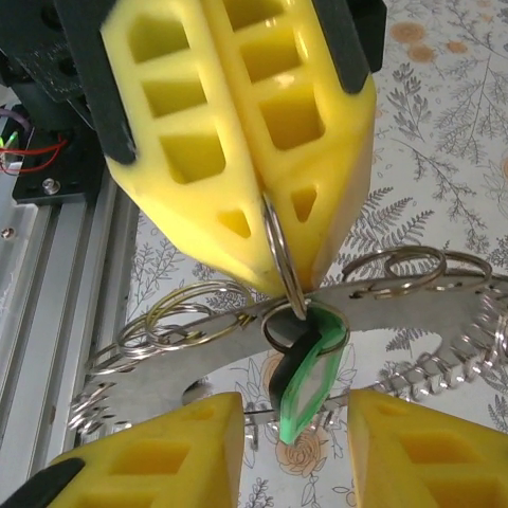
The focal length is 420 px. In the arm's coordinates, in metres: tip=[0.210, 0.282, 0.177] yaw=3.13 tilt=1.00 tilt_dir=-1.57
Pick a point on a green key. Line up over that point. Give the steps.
Green key: pixel (309, 364)
Going straight down, the gripper lands at: (296, 411)
Error right in the picture ≈ 0.003 m
Error up in the picture ≈ 0.008 m
Picture right, in the arm's axes = (cos(yaw), sin(yaw)) = (cos(3.13), sin(3.13)) = (-1.000, 0.012)
Picture up, in the arm's axes = (-sin(yaw), cos(yaw)) = (-0.012, -1.000)
Move = error right × picture right + error up × picture up = 0.003 × (-1.000, 0.012) + 0.008 × (-0.012, -1.000) = (-0.003, -0.008) m
New position = tip + move = (0.210, 0.282) + (-0.003, -0.008) = (0.207, 0.274) m
Distance to move = √((-0.003)² + (-0.008)²) = 0.009 m
Lined up to begin with (within 0.02 m)? 0.009 < 0.02, so yes
